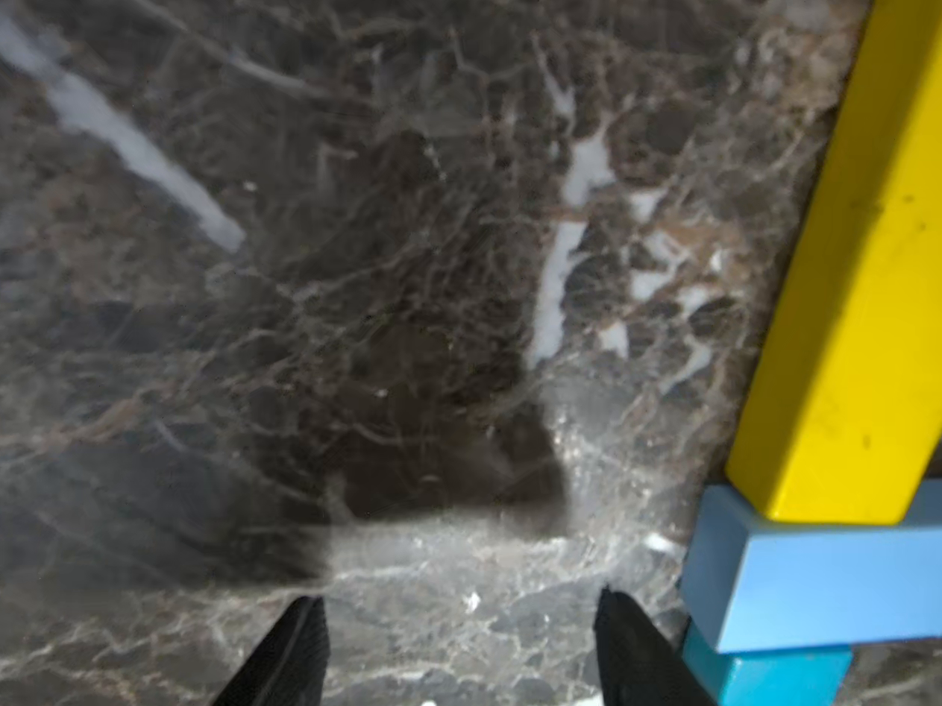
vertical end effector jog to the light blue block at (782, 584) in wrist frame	up by 0.4cm
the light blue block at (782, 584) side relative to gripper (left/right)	right
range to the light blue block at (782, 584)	9.6cm
